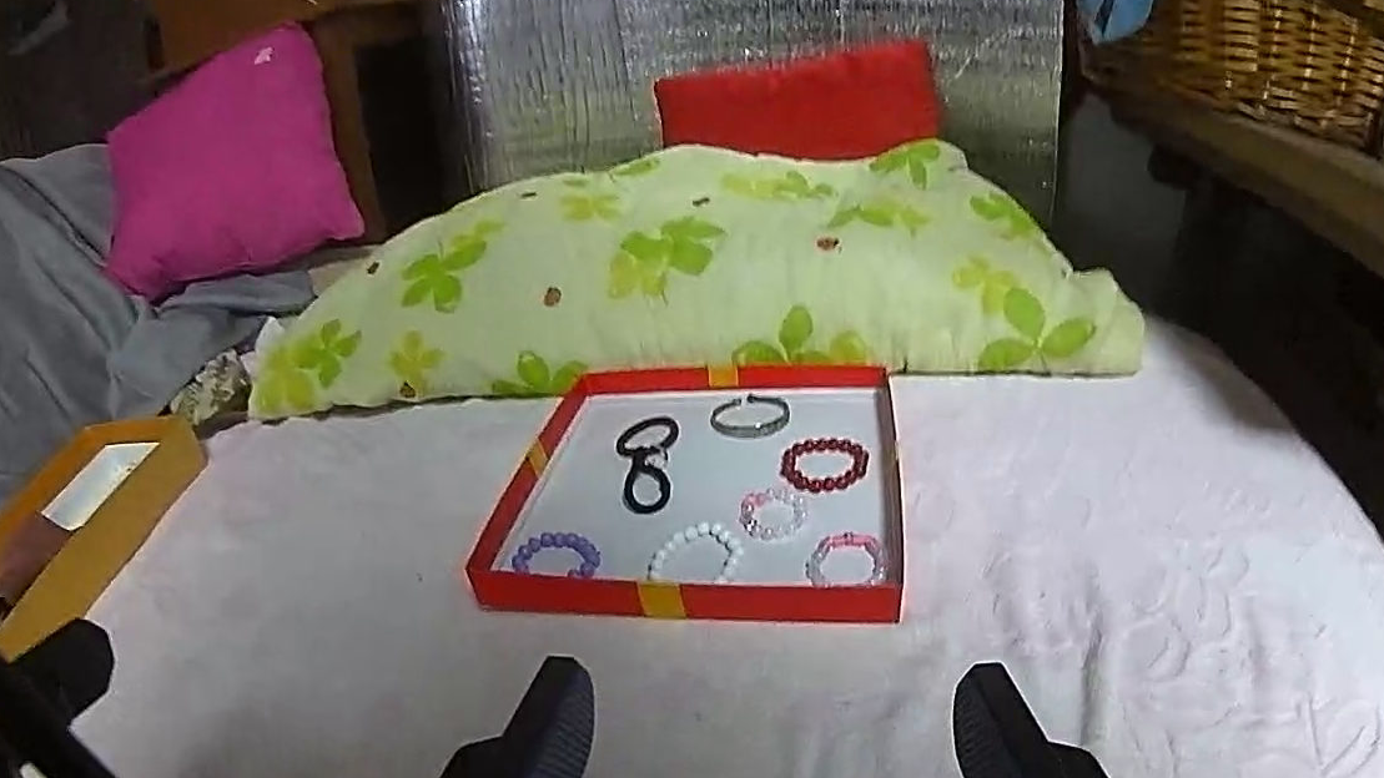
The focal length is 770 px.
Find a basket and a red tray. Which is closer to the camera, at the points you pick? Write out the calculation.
Basket: pixel (1253, 29), depth: about 56.8 cm
Red tray: pixel (684, 599), depth: about 43.4 cm
Depths: 43.4 < 56.8
Closer to the camera: red tray
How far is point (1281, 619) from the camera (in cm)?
41.1
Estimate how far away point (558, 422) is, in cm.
60.7
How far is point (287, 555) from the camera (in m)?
0.513
